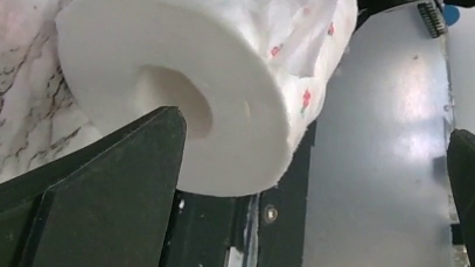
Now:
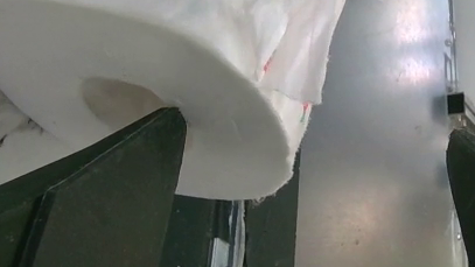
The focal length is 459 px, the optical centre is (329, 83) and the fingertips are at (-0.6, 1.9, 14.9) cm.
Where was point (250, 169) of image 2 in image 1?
[255, 155]
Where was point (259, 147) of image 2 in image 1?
[264, 128]
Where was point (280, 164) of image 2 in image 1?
[281, 146]
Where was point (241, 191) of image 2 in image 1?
[247, 183]
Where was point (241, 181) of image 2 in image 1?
[247, 170]
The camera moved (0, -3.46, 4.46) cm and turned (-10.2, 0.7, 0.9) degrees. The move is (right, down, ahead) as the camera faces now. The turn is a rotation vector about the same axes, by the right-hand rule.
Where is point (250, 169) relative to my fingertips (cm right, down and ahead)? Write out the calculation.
In image 1: (255, 155)
Lens distortion: small
Corrected for the turn = (255, 155) rotated by (10.2, -0.7, -0.9) degrees = (251, 74)
Parallax in y = 74 - 169 = -95 px
Pixels from centre = 74 - 83 = -9 px
Depth = (focal length * move down - pixels from centre * move ahead) / parallax = (459 * (-3.46) - (-9) * 4.46) / (-95) = (-1588.14 - (-40.14)) / (-95) = -1548 / (-95) = 16.3 cm
Right of the camera = (x - centre x) * depth / focal length = (250 - 329) * 16.3 / 459 = -2.8 cm
Down from the camera = (y - centre y) * depth / focal length = (169 - 83) * 16.3 / 459 = 3.1 cm
Offset = (right, down, depth) - fingertips = (-2.8, 3.1, 16.3) - (-0.6, 1.9, 14.9) = (-2.2, 1.2, 1.4) cm
Between the fingers? no
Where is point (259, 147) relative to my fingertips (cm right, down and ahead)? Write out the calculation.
In image 1: (264, 128)
Lens distortion: small
Corrected for the turn = (264, 128) rotated by (10.2, -0.7, -0.9) degrees = (258, 47)
Parallax in y = 47 - 147 = -100 px
Pixels from centre = 47 - 83 = -36 px
Depth = (focal length * move down - pixels from centre * move ahead) / parallax = (459 * (-3.46) - (-36) * 4.46) / (-100) = (-1588.14 - (-160.56)) / (-100) = -1427.58 / (-100) = 14.3 cm
Right of the camera = (x - centre x) * depth / focal length = (259 - 329) * 14.3 / 459 = -2.2 cm
Down from the camera = (y - centre y) * depth / focal length = (147 - 83) * 14.3 / 459 = 2.0 cm
Offset = (right, down, depth) - fingertips = (-2.2, 2.0, 14.3) - (-0.6, 1.9, 14.9) = (-1.6, 0.1, -0.6) cm
Between the fingers? yes
